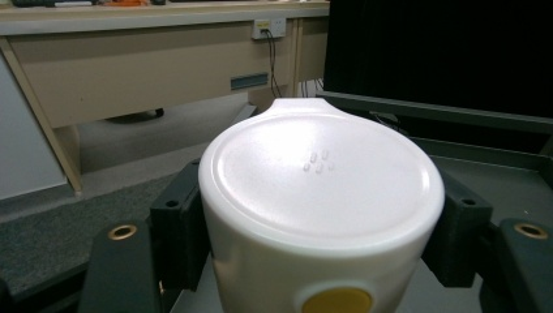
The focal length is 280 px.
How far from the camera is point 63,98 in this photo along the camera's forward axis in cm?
106.9

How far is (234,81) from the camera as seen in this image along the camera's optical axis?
4.532ft

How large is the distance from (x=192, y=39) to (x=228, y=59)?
19.1cm

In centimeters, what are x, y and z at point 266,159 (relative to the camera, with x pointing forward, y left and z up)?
(7.4, 0.3, -0.1)

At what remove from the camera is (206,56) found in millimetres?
1245

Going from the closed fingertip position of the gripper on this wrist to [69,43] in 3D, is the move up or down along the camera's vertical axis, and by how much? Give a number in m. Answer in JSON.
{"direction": "up", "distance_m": 0.404}

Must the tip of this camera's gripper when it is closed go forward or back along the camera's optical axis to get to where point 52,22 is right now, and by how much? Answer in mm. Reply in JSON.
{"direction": "forward", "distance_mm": 790}

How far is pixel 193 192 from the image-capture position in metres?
0.076

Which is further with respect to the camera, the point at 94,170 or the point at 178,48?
the point at 94,170

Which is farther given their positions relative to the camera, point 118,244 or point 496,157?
point 496,157

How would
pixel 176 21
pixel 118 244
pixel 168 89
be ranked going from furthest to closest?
pixel 168 89 > pixel 176 21 > pixel 118 244

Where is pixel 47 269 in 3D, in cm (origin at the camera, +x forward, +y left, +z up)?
(102.9, 83.9, -41.0)

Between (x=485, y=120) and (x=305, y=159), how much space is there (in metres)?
0.254

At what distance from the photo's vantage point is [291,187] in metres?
0.067

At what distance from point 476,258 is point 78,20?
1.215m

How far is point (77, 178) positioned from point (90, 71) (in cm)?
59.6

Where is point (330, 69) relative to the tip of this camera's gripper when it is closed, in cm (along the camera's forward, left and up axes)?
(120.9, -24.1, 41.6)

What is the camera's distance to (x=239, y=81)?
1.398 meters

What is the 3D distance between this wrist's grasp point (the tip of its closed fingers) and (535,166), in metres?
0.261

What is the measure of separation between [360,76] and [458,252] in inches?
50.10

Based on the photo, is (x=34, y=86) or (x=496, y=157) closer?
(x=496, y=157)

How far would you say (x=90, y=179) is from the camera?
1.496 m

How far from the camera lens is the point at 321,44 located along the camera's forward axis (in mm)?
1520

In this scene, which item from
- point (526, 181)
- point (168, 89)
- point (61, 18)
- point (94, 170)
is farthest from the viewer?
point (94, 170)

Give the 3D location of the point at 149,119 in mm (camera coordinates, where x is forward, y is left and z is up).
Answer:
(2117, 956, 284)

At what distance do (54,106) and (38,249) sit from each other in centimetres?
56.5

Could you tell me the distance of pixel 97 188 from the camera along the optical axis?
1.437 m
